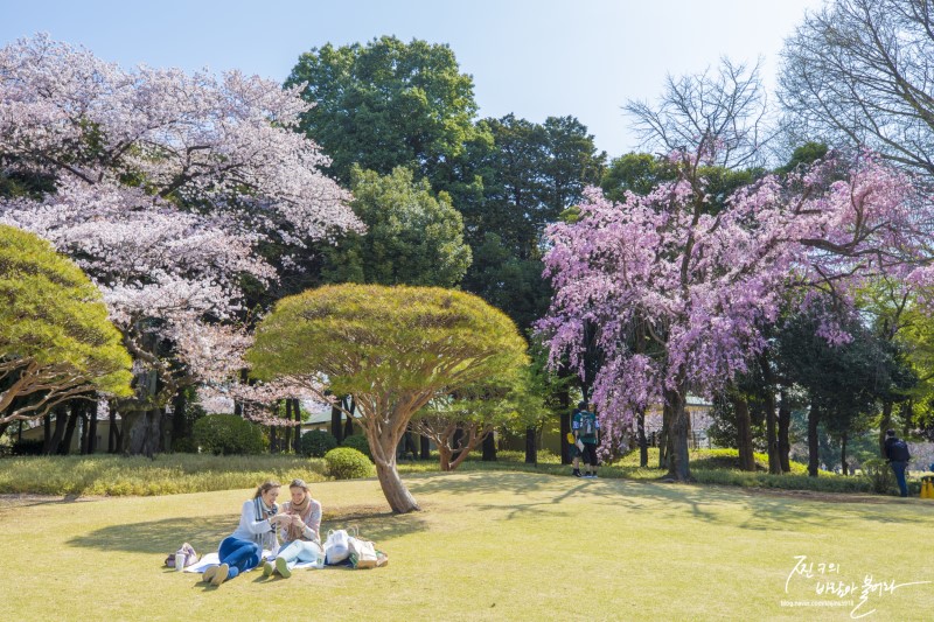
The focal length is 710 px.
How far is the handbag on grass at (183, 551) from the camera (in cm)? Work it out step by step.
Endpoints: (165, 567), (192, 546)
True span ≈ 38.7 cm
Apparent span = √((192 − 165)² + (567 − 546)²) = 34 px
Distance from the camera = focal length × true span ÷ apparent span = 710 × 38.7 ÷ 34 = 808.1 cm
